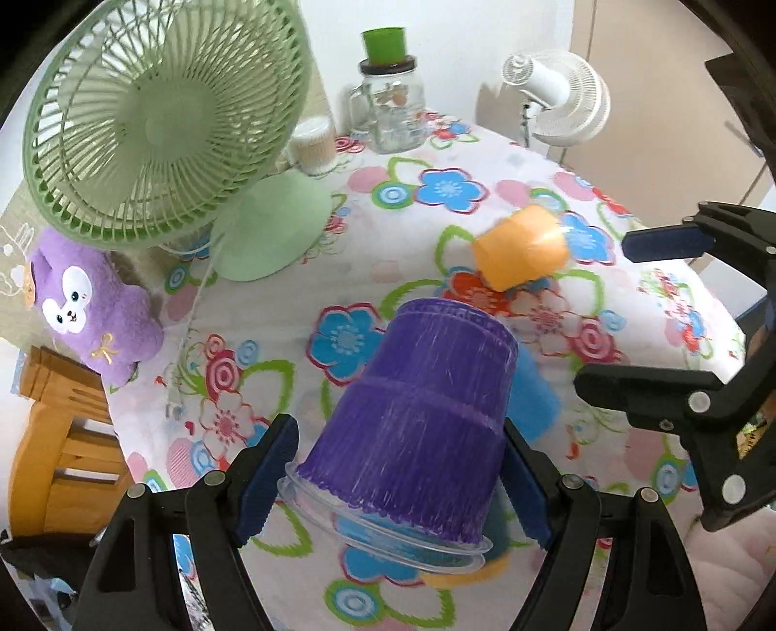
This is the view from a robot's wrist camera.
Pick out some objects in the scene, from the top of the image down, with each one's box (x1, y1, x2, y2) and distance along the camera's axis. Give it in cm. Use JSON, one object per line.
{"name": "glass mason jar mug", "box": [349, 56, 426, 153], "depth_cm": 29.7}
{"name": "orange cup", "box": [473, 204, 569, 291], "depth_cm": 21.8}

